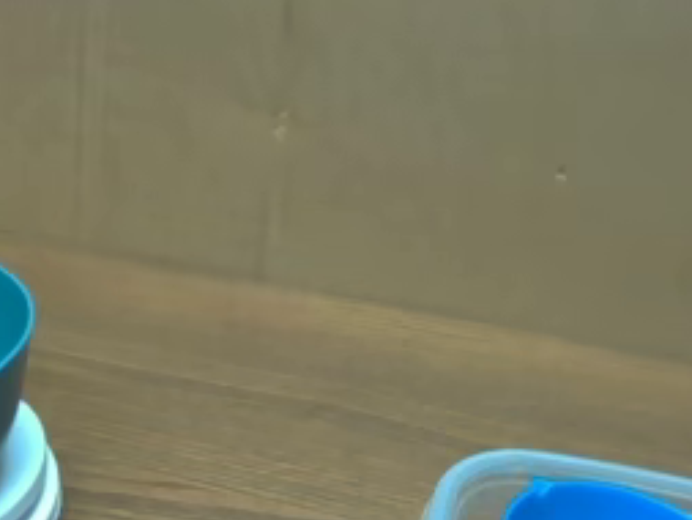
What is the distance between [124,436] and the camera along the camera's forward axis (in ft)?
1.47

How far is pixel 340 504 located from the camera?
16.31 inches

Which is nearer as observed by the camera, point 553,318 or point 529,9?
point 529,9

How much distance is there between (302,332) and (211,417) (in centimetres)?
12.6

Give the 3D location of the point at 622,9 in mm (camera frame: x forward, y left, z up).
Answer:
(555, -167, 150)

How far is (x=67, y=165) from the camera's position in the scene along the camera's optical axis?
25.90 inches

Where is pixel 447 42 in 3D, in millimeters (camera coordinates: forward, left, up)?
(580, -64, 138)

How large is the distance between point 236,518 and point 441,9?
34.6 cm

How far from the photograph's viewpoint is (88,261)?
2.140ft

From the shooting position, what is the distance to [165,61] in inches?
24.39

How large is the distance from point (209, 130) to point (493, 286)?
0.23 m

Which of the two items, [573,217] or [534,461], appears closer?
[534,461]

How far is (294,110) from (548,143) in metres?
0.17

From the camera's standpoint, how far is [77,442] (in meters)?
0.44

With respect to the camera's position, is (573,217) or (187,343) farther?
(573,217)

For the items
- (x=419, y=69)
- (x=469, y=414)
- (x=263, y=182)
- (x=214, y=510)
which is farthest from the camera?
(x=263, y=182)

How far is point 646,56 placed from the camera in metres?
0.56

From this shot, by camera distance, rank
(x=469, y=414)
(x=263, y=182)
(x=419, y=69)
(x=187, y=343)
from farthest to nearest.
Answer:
1. (x=263, y=182)
2. (x=419, y=69)
3. (x=187, y=343)
4. (x=469, y=414)

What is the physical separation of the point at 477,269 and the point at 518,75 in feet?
0.44

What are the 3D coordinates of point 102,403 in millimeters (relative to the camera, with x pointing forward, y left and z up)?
(472, 132, -78)

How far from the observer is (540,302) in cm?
62.1

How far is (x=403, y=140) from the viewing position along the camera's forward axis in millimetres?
605

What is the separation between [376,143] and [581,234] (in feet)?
0.49
